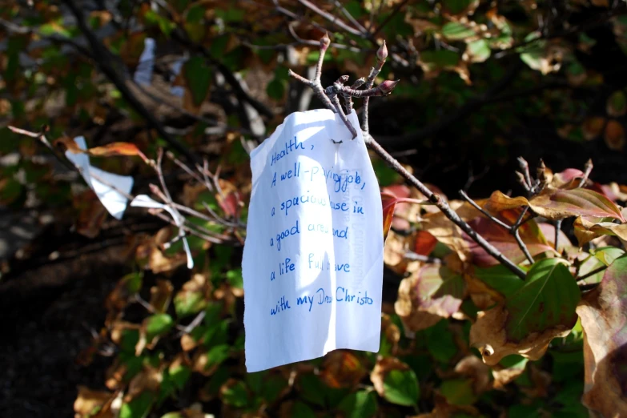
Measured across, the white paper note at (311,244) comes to 7.4 centimeters.
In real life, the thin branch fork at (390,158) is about 16.9 centimeters long.
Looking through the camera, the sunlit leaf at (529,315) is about 46.7 centimeters away.
